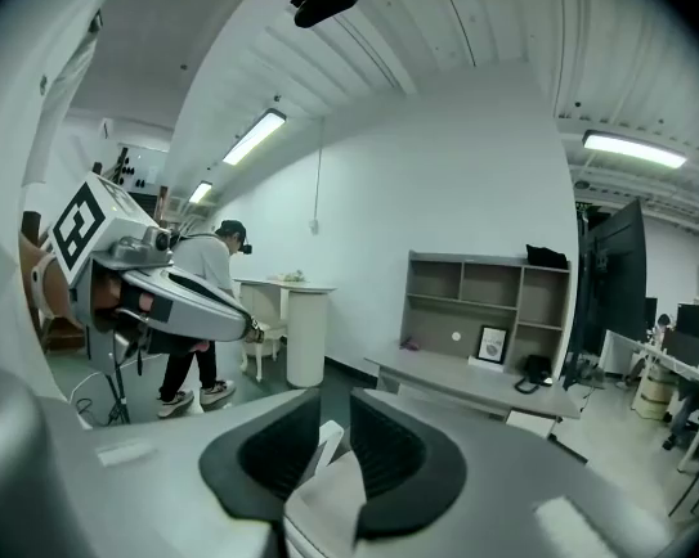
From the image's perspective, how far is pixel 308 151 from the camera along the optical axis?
197.6 centimetres

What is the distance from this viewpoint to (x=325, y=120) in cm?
185.6

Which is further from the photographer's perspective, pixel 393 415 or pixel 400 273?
pixel 400 273

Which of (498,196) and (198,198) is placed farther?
(198,198)

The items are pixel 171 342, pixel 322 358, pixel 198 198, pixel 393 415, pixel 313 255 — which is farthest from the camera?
pixel 198 198

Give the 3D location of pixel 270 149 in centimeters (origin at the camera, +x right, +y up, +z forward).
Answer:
(-112.3, 194.4, 248.8)

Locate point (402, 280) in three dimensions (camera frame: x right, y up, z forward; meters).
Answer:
(0.364, -0.011, 1.326)

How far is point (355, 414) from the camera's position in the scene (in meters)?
0.09

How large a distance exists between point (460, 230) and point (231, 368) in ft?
6.62

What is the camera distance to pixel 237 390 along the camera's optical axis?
44.08 inches

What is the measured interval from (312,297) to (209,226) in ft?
15.07

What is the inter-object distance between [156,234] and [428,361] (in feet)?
3.77

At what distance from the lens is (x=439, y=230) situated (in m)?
1.19

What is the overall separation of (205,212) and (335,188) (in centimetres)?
466.9

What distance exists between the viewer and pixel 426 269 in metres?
1.22

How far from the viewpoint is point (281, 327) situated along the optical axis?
5.224 feet

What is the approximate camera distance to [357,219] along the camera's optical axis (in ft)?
5.12
